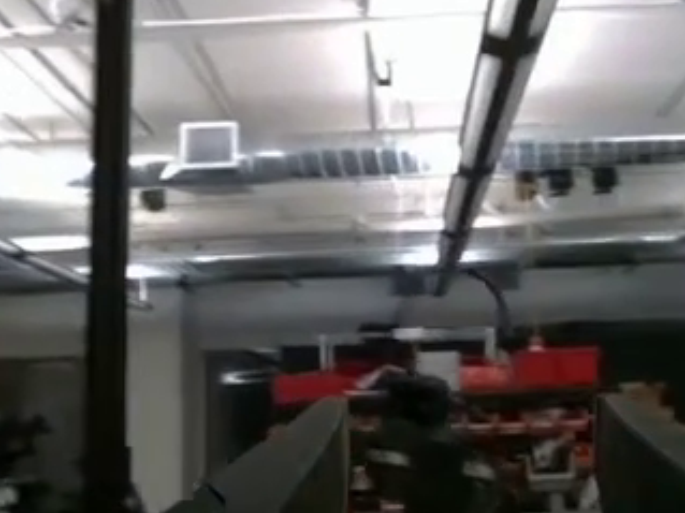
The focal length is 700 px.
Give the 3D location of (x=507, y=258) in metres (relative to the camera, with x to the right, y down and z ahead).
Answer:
(1.272, 0.019, 5.208)

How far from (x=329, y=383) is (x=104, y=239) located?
2134 millimetres

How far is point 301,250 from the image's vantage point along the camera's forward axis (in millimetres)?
5063

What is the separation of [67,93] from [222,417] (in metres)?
2.466

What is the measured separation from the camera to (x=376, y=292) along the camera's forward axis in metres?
5.205

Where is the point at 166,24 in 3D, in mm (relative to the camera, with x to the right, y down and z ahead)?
(-751, -996, 3117)

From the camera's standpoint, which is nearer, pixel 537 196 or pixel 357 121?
pixel 357 121

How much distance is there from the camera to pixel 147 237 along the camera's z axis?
5.071 m

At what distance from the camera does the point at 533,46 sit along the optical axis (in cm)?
237.0

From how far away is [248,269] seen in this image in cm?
519.6

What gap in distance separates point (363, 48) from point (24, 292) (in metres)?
3.296

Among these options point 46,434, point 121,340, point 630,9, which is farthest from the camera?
point 46,434

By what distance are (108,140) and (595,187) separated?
4771 mm

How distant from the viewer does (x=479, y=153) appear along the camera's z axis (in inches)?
127.43

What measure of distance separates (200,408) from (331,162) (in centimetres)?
222.9

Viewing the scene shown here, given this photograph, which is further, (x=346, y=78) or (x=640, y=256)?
(x=640, y=256)

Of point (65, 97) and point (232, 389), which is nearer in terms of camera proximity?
point (65, 97)

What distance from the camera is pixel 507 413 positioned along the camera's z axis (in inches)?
92.20

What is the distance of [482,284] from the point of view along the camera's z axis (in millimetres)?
5155

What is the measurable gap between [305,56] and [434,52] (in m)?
0.628

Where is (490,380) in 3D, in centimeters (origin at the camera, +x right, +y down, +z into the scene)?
(52.2, 43.8, 236.4)

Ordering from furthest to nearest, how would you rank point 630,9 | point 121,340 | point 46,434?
point 46,434
point 630,9
point 121,340

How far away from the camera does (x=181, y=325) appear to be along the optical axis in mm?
5235
